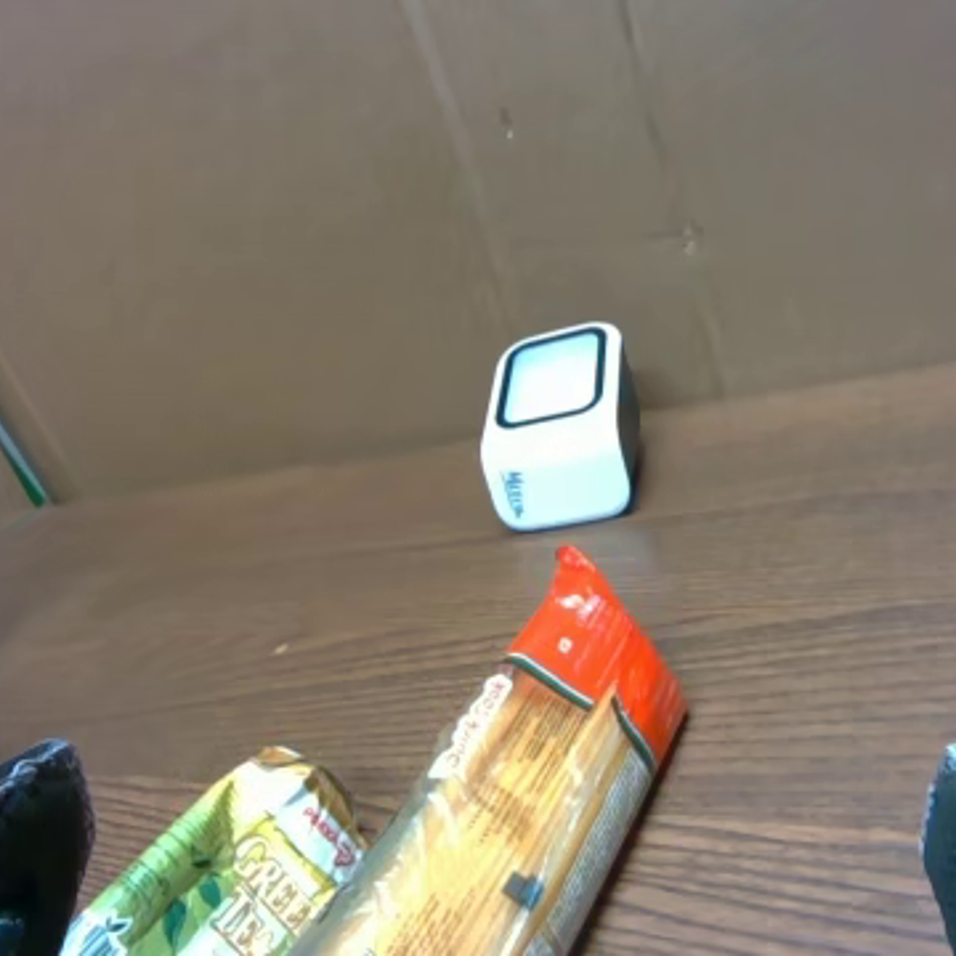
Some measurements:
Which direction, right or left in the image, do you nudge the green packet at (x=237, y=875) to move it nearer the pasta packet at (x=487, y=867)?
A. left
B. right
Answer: B.
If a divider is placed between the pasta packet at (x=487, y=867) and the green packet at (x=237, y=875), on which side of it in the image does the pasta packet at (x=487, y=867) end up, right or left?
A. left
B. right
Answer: B.
